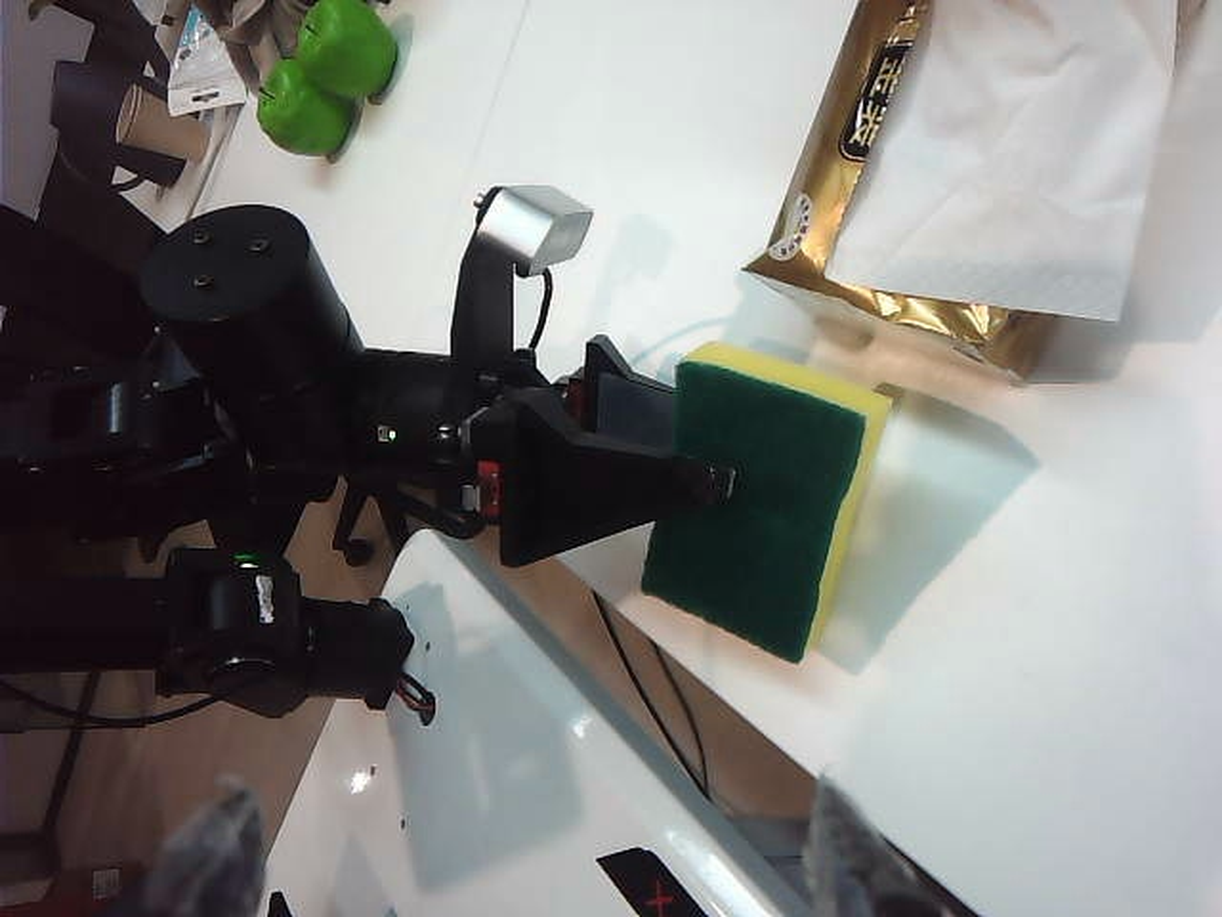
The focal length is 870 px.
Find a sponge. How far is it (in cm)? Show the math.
Position in the image: (749, 562)
Edge pixels: (714, 621), (790, 363)
Size in pixels = √((790 - 714)² + (621 - 363)²) = 269 px
Real size ≈ 10.6 cm
Depth = focal length × real size / size in pixels = 870 × 10.6 / 269 = 34.3 cm
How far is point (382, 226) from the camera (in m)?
0.724
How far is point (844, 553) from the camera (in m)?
0.333
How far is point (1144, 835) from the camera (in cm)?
25.0
